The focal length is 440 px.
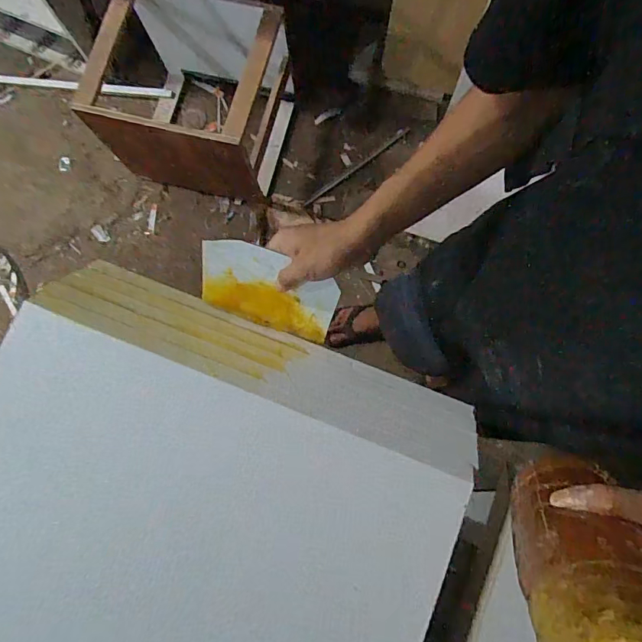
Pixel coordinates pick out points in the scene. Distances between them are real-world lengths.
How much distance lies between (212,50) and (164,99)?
0.29 meters

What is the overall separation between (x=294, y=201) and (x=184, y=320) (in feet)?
3.31

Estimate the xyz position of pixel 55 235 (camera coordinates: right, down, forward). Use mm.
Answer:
(-907, -293, 1498)

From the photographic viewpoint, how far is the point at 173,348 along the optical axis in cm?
45.4

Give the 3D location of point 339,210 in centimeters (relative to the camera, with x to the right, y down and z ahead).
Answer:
(6.0, -35.3, 140.2)

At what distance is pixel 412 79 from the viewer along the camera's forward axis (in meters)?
1.43

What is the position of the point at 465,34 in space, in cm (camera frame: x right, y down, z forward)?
(42.1, -83.6, 128.2)

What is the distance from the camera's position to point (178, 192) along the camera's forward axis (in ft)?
4.58

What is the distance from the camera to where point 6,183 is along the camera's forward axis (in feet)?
4.70

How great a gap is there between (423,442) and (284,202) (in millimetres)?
1132

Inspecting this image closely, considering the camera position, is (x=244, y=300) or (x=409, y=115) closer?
(x=244, y=300)

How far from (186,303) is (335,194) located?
1006mm

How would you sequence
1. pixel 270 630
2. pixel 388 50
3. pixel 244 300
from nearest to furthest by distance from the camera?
pixel 270 630 < pixel 244 300 < pixel 388 50

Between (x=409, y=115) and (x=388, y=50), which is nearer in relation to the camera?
(x=388, y=50)

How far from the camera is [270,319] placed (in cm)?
51.9

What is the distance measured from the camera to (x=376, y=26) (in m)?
1.40

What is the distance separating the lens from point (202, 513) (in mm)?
420

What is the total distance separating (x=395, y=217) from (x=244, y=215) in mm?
1109

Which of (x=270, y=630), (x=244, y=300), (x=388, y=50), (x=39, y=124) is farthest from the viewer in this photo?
(x=39, y=124)

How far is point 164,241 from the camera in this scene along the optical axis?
1439 millimetres

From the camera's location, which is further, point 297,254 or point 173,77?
point 173,77

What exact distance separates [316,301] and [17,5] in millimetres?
1614

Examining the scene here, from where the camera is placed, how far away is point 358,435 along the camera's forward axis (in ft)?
1.38
